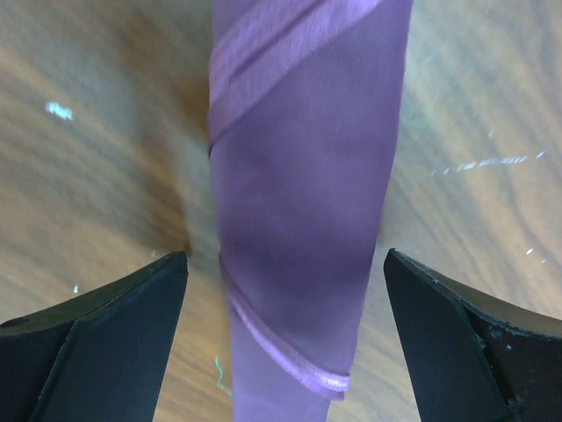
Input: Need to know the nearer one: the loose hem at <325, 380> or point <421, 323>.
Output: point <421, 323>
Input: Hey, which is nearer the camera, point <54, 130> or point <501, 268>?
Output: point <54, 130>
Input: the depth at point <403, 96> in mm?
Output: roughly 122 mm
Input: Compared to point <467, 288>, how much farther from the lens is point <347, 311> in mm?
Output: roughly 39 mm
Input: At what distance from the camera does point <277, 153> appear in mm?
Output: roughly 106 mm
Input: Tell me how far it is between the loose hem at <325, 380> and point <54, 130>. In mm, please.
Output: roughly 144 mm
